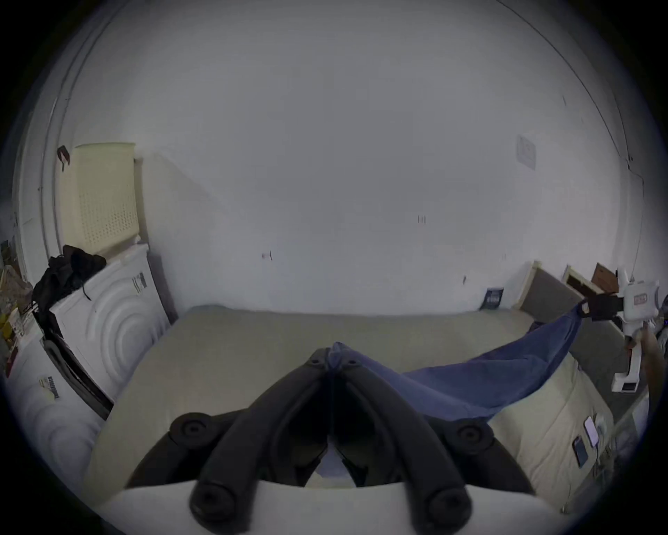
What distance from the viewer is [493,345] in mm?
668

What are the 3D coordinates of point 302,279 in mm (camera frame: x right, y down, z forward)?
(-136, 46, 846)

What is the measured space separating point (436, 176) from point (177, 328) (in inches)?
49.88

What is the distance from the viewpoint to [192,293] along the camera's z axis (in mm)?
861

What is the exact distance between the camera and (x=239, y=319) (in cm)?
79.4

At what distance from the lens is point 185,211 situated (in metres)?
0.698

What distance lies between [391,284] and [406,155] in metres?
0.555

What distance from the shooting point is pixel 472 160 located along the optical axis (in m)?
0.647

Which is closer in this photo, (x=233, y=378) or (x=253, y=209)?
(x=233, y=378)

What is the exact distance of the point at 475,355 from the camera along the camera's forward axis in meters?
0.633

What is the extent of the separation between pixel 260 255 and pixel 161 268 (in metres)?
0.618

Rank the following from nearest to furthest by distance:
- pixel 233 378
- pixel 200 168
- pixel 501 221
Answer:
pixel 233 378 < pixel 200 168 < pixel 501 221

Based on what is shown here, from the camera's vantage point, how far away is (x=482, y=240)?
80.2 centimetres

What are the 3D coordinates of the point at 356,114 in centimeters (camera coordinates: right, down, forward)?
(8.1, -57.4, 58.6)

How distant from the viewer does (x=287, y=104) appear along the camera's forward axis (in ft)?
1.839

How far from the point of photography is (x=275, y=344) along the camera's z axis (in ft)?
2.255

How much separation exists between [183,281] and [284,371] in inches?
28.57

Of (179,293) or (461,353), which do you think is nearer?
(461,353)

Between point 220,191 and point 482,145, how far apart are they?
3.818 feet

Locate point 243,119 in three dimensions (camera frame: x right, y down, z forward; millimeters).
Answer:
(-353, -577, 570)

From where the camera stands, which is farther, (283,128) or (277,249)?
(277,249)

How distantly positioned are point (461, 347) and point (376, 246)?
575 millimetres

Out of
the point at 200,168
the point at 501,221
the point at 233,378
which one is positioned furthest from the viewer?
the point at 501,221
